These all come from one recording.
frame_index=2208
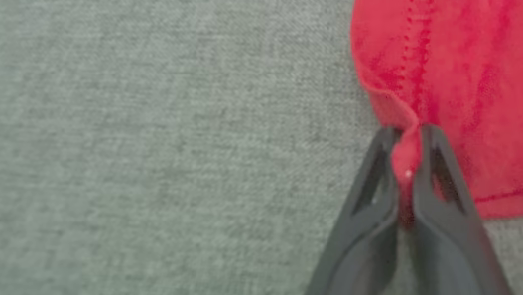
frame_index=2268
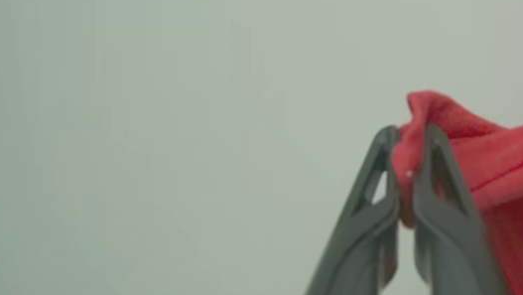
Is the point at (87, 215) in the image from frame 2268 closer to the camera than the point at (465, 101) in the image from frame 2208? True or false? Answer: false
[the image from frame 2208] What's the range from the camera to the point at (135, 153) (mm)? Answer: 116
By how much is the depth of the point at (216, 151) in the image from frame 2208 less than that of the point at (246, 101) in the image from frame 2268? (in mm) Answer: 429
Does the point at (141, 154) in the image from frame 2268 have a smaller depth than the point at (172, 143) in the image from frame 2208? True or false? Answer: false
